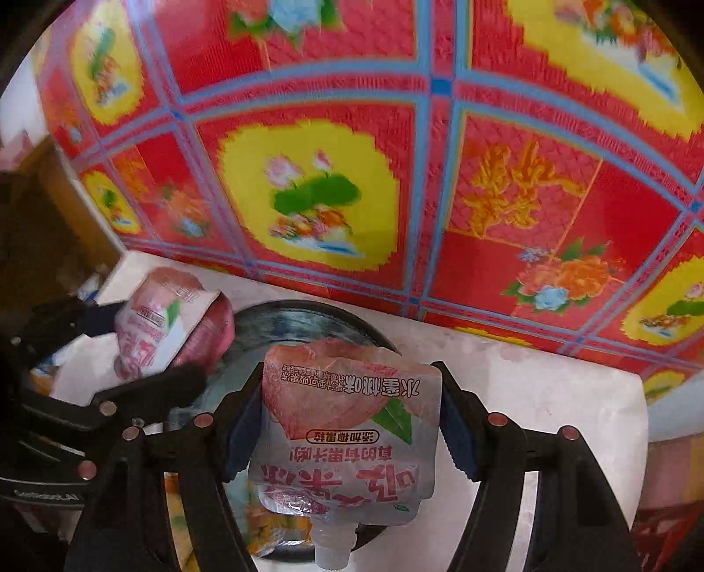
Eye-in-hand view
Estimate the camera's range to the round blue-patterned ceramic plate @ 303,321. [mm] About 184 millimeters.
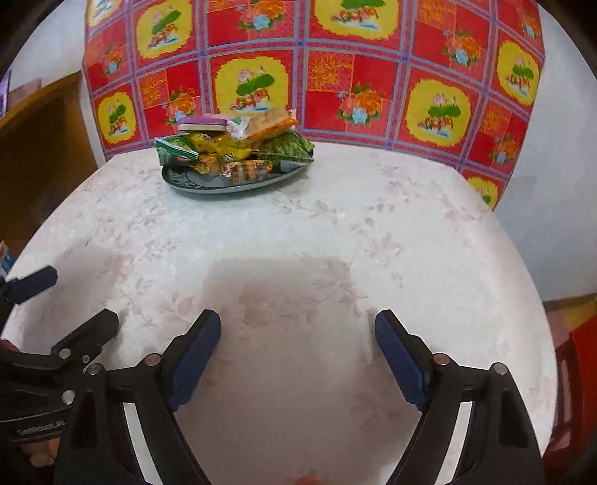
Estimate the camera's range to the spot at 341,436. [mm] About 78 millimeters.
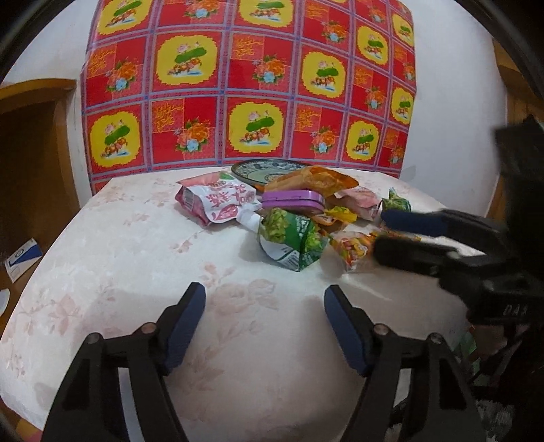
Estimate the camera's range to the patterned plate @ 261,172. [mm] About 358 millimeters.
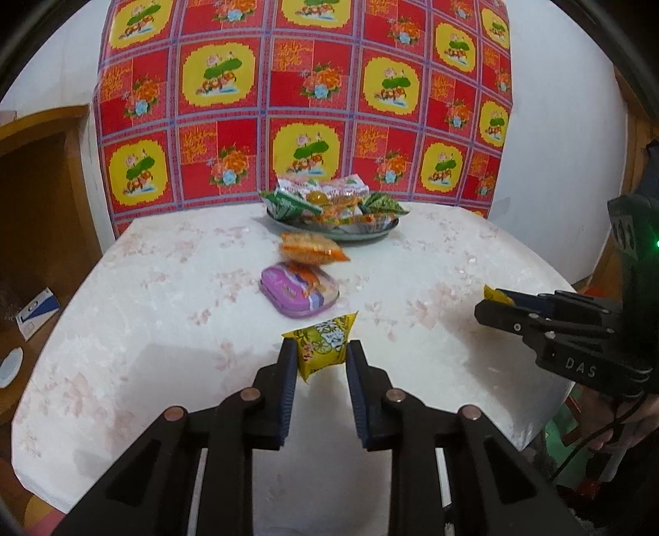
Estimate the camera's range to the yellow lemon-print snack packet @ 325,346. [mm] About 118 millimeters.
